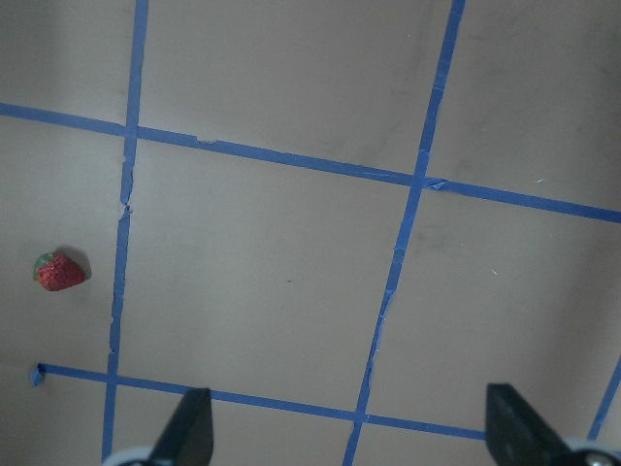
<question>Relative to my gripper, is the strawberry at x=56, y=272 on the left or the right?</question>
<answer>Left.</answer>
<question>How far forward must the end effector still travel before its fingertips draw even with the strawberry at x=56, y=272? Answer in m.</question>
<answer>0.215 metres.</answer>
